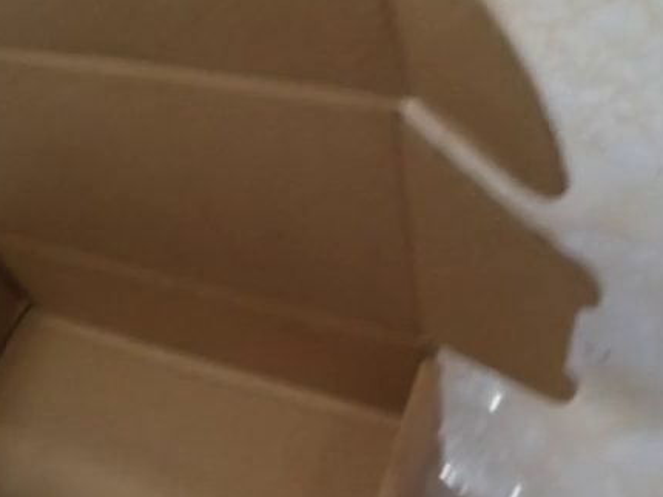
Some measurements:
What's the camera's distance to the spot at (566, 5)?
Its depth is about 36.9 centimeters.

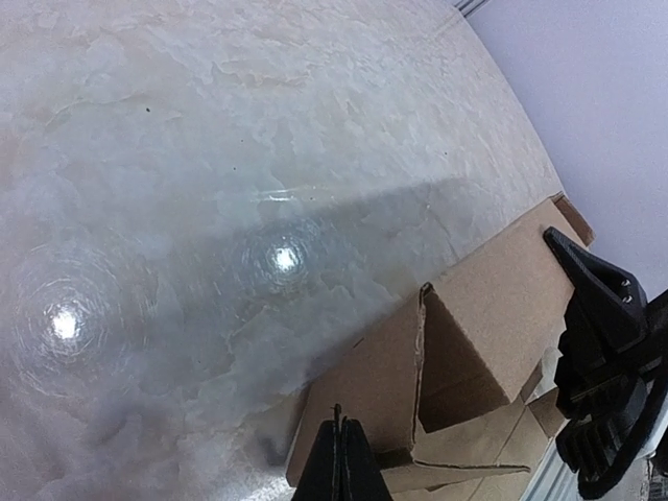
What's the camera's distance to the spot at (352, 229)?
Its depth is about 22.8 centimeters.

